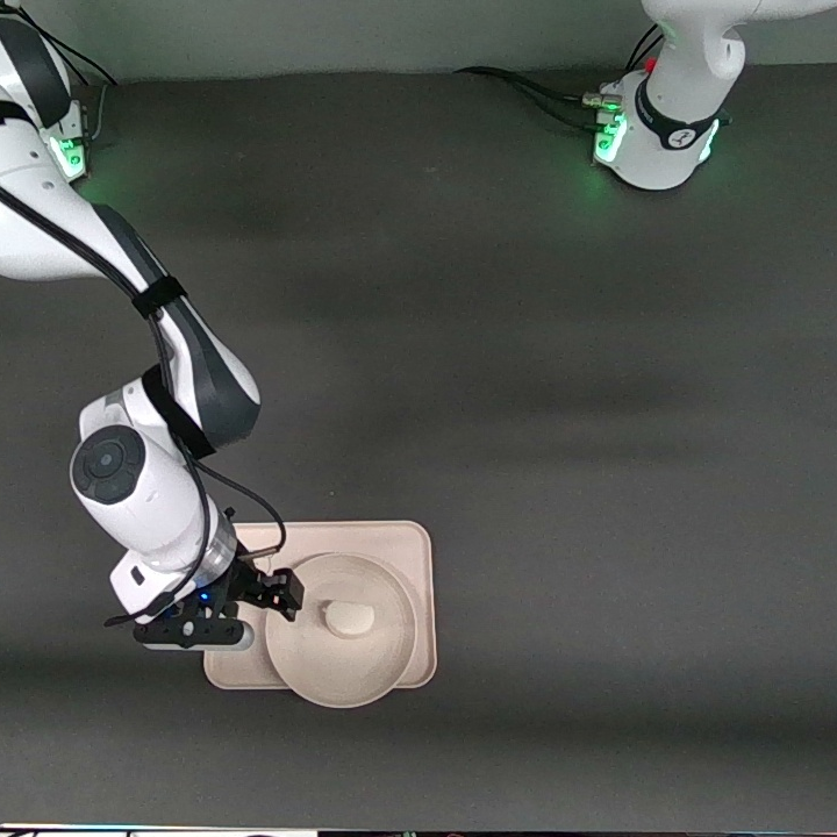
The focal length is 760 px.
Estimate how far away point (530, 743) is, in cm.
95.1
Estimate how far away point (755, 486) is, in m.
1.05
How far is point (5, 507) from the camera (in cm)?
108.6
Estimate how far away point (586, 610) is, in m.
1.00
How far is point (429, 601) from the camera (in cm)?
100.9
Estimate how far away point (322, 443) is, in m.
1.10
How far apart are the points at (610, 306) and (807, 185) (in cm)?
40.1
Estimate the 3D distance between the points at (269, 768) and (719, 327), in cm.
89.5
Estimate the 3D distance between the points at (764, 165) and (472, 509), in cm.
76.3
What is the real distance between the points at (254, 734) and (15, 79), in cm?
79.7
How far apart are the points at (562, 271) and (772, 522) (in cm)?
46.5
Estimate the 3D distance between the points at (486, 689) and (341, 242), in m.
0.69
